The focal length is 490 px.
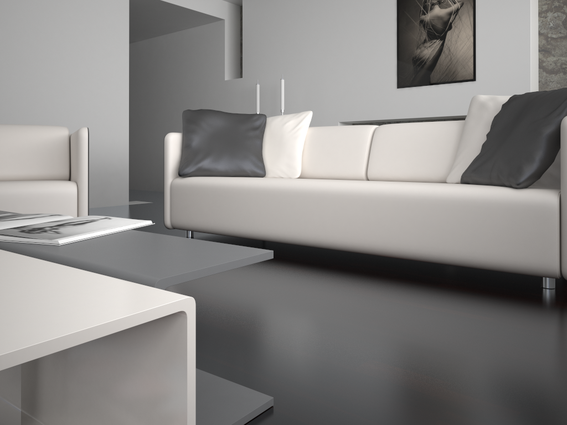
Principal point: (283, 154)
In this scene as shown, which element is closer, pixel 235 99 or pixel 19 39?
pixel 19 39

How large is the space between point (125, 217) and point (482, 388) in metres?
3.49

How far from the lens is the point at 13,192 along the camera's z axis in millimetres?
2321

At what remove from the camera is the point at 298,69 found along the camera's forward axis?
550cm

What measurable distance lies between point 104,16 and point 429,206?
4097mm

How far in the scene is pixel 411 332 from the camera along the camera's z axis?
1.40 meters

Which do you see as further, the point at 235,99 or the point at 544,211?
the point at 235,99

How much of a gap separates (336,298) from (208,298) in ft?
1.50

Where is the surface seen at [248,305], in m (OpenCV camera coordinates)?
(-0.12, 0.52, 1.66)

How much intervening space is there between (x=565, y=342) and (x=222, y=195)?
5.99ft

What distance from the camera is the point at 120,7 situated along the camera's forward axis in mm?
5074

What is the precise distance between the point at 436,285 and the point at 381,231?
1.14ft

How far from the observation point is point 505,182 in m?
1.96

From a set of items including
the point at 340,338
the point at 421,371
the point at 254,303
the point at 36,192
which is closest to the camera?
the point at 421,371

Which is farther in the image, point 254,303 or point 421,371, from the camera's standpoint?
point 254,303

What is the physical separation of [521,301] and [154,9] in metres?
5.25

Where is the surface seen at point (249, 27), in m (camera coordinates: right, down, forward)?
(-0.42, -1.55, 5.98)

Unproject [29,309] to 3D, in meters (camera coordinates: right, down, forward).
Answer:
(-0.32, 0.20, 0.61)

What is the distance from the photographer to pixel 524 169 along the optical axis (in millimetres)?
1882

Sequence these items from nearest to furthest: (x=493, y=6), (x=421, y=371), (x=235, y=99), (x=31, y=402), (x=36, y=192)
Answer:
(x=31, y=402) < (x=421, y=371) < (x=36, y=192) < (x=493, y=6) < (x=235, y=99)

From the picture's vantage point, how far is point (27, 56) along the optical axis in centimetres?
434

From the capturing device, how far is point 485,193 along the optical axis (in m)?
1.92

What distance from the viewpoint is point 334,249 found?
92.2 inches
